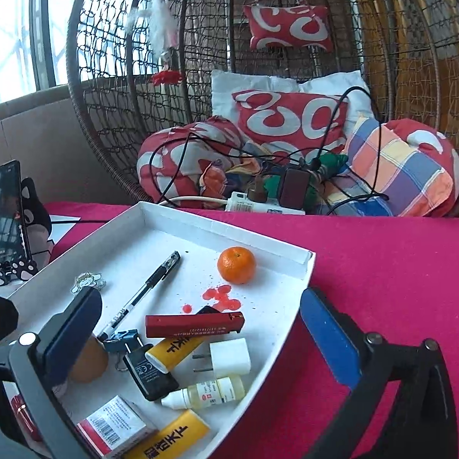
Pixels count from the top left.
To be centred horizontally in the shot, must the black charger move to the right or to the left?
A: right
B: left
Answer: A
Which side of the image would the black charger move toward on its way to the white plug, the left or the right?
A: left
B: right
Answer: B
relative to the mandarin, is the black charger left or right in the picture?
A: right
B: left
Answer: B
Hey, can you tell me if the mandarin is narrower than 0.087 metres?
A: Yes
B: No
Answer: A
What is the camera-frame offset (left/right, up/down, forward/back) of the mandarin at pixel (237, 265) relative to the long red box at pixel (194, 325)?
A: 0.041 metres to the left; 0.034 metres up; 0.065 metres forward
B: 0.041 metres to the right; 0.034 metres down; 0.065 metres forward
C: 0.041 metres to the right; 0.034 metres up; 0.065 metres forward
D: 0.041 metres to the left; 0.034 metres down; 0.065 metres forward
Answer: C
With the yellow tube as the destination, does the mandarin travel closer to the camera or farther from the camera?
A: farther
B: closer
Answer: B
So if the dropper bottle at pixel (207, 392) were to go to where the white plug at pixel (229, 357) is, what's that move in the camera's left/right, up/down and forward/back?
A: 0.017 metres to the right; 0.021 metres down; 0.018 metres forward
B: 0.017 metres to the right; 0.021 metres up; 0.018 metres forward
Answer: B
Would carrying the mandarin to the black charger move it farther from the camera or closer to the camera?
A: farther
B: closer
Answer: B
